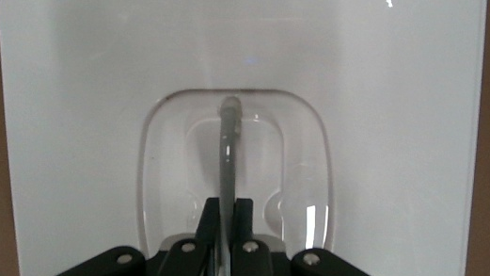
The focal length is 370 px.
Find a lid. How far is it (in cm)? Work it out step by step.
Location: (88, 99)
Opposite edges: (2, 65), (480, 96)
Apparent size = √((480 − 2)² + (96 − 65)²) = 479 px
Actual size ≈ 22.4 cm
Depth = focal length × actual size ÷ apparent size = 370 × 22.4 ÷ 479 = 17.3 cm
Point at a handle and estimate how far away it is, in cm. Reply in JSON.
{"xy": [228, 148], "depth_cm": 16.4}
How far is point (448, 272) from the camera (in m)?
0.18
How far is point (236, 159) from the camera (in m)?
0.18
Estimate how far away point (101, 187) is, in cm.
17.9
